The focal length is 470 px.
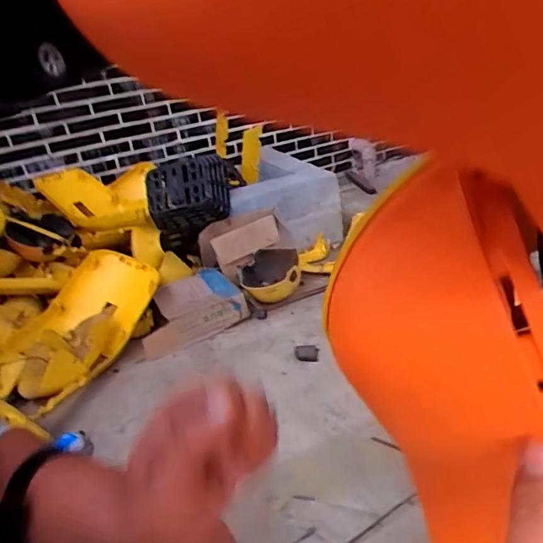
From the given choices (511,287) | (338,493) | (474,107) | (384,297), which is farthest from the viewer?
(338,493)

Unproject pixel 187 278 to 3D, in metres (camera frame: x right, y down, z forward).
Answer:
(-0.321, 0.028, 1.788)

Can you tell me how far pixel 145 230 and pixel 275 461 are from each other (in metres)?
1.026

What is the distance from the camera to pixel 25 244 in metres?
1.801

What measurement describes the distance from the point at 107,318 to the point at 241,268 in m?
0.518

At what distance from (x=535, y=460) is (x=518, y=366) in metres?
0.062

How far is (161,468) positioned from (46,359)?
1355mm

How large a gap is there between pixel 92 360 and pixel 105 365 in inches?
1.75

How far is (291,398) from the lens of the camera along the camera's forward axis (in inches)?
51.66

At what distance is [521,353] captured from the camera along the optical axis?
192 mm

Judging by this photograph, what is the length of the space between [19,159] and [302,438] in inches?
66.55

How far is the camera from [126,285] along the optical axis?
1.671m

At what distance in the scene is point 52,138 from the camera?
2028mm

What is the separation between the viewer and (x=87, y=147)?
2190 mm

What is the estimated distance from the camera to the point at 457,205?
0.197m

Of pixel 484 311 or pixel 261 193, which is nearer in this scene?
pixel 484 311

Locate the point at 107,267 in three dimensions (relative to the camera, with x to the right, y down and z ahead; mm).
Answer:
(-591, -15, 1686)

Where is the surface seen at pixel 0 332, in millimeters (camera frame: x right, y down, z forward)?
(-913, 205, 1575)

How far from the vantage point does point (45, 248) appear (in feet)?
5.940

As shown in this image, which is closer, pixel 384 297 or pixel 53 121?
pixel 384 297

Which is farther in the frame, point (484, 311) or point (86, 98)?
point (86, 98)

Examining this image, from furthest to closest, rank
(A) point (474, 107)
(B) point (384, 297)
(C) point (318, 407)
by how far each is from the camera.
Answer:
1. (C) point (318, 407)
2. (B) point (384, 297)
3. (A) point (474, 107)

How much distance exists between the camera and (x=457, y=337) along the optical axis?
0.647 ft
